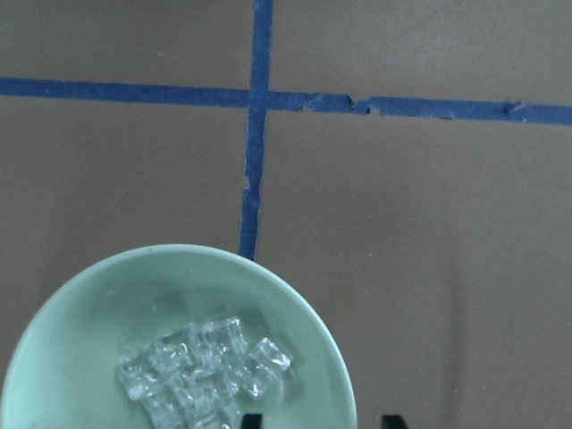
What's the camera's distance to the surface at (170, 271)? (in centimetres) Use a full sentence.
The distance between the camera and the surface at (170, 271) comes out to 18.3 cm.

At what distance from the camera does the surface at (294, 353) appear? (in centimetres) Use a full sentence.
Measured from the camera, the surface at (294, 353) is 19.5 cm away.

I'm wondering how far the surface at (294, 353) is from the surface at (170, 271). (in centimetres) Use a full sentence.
Between the surface at (170, 271) and the surface at (294, 353), the distance is 6.9 cm.

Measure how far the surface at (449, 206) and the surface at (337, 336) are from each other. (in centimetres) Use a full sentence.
Between the surface at (449, 206) and the surface at (337, 336), the distance is 8.8 cm.

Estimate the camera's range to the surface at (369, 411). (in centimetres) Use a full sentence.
The distance between the lens and the surface at (369, 411) is 20.8 cm.

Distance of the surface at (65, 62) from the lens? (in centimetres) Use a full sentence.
Measured from the camera, the surface at (65, 62) is 22.2 cm away.

